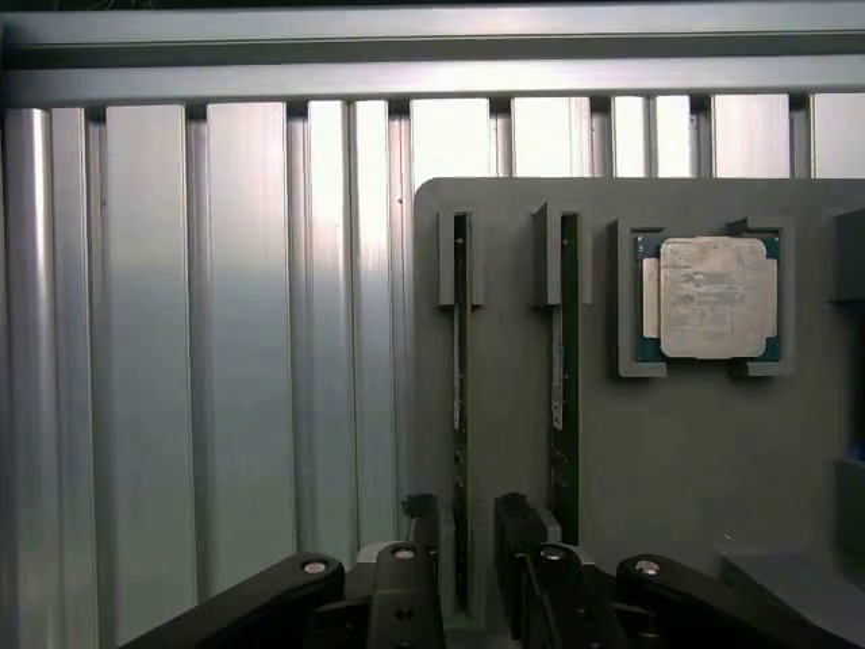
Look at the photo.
**Question:** Jaw opening for the processor at 708,296?
1. 1.9 inches 2. 4.0 inches 3. 8.2 inches
**Answer:** 1.

**Question:** what is distance of the processor at 708,296 to the camera
1. 4.1 inches 2. 7.4 inches
**Answer:** 2.

**Question:** Depth to the ram at 460,392, please.
1. 17.0 inches 2. 11.2 inches 3. 7.4 inches 4. 4.9 inches
**Answer:** 3.

**Question:** What's the distance from my viewpoint to the grey holder at 676,460?
1. 13.7 inches 2. 7.9 inches
**Answer:** 2.

